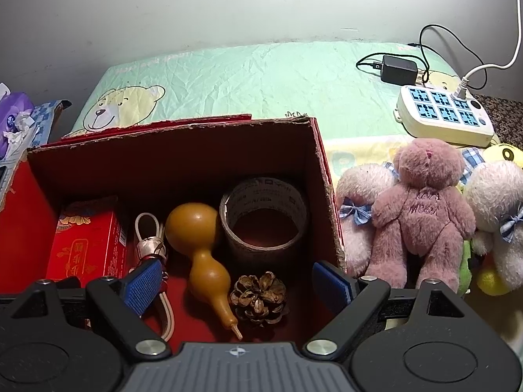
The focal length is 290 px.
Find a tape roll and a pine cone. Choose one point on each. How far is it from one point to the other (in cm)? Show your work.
Tape roll: pixel (263, 220), depth ~ 32.1 cm
Pine cone: pixel (257, 298), depth ~ 23.8 cm
Offset in the image plane ~ 6.1 cm
Depth offset = 32.1 - 23.8 = 8.3 cm
Straight-line distance = sqrt(offset in the image plane**2 + depth offset**2) = sqrt(6.1**2 + 8.3**2) = 10.3 cm
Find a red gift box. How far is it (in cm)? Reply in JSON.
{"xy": [87, 246], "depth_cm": 27.3}
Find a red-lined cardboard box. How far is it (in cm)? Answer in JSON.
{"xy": [176, 157], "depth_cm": 26.2}
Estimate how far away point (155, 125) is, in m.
0.241
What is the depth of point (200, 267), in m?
0.261
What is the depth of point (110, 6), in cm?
46.5
